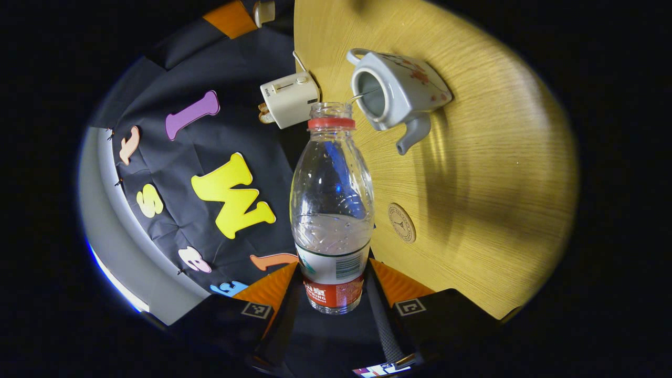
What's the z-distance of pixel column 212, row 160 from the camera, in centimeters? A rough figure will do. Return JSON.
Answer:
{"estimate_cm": 59}
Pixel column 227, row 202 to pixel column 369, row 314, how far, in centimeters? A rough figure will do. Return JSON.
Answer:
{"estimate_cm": 96}
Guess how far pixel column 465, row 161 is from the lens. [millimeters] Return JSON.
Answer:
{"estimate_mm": 116}
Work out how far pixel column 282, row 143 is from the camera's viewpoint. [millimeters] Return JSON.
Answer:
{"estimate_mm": 625}
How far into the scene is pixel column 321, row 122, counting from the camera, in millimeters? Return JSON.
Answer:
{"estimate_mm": 93}
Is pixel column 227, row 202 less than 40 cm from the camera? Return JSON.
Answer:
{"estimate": false}
